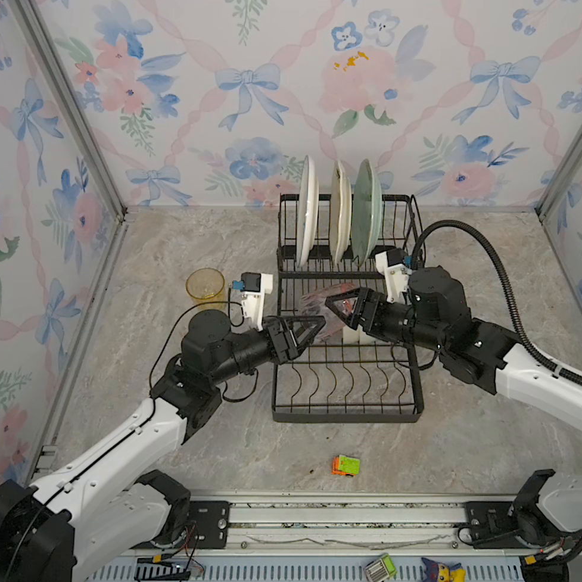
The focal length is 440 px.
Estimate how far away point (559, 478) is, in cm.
64.3
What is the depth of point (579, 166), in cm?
111.2
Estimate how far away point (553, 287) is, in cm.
107.1
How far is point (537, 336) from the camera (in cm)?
98.9
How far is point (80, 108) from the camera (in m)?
1.01
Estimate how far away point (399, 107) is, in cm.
103.3
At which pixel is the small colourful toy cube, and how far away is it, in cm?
(341, 464), 79.1 cm
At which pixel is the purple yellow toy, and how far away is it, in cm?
(456, 573), 69.1 cm
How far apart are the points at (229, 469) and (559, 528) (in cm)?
53.1
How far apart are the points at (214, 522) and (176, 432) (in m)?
0.30
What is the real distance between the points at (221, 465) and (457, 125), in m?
0.90
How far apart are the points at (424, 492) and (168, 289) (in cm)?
69.4
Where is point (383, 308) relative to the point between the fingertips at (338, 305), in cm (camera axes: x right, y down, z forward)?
6.4, -0.4, -8.2
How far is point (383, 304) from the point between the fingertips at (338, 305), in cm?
10.4
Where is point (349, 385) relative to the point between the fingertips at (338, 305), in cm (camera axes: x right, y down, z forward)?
3.3, 17.8, 13.9
